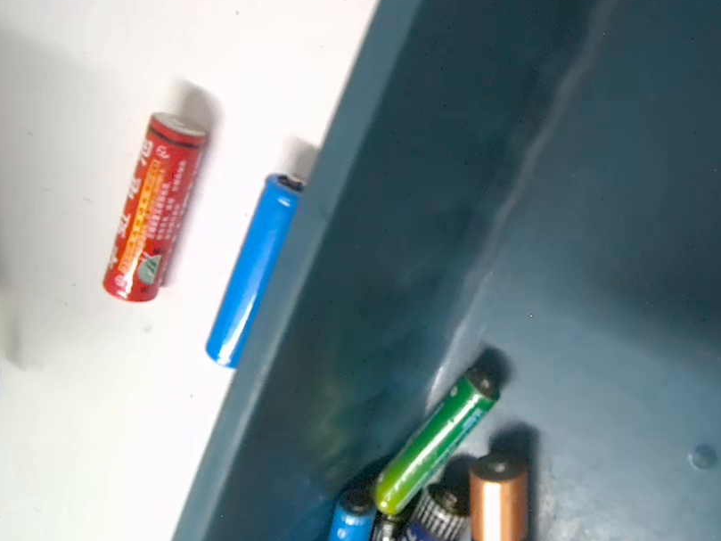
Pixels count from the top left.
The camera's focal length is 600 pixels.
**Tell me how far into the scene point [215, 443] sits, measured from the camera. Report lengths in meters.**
It's 0.107 m away.

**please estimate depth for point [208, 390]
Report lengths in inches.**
Approximately 7.4 in.

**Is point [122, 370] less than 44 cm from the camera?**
Yes

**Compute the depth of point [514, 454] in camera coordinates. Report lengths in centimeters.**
Somewhere near 14.7 cm.

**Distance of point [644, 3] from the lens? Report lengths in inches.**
4.6 in from the camera.

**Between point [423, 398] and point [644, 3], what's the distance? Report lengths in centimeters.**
The distance is about 10.2 cm.

